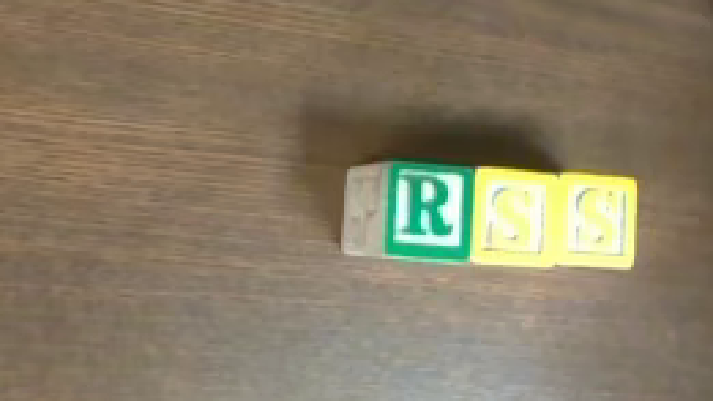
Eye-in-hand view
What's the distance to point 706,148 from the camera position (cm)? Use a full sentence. The depth of point 706,148 is 37.2 centimeters.
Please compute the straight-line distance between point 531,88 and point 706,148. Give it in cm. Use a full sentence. Between point 531,88 and point 706,148, the distance is 7.9 centimeters.
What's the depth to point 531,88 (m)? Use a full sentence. From the lens, point 531,88 is about 0.340 meters away.
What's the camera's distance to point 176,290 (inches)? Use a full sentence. The estimated depth of point 176,290 from the camera is 11.1 inches.
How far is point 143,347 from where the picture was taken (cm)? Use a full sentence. The range from the camera to point 143,347 is 27.8 centimeters.
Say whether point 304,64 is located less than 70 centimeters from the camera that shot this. yes
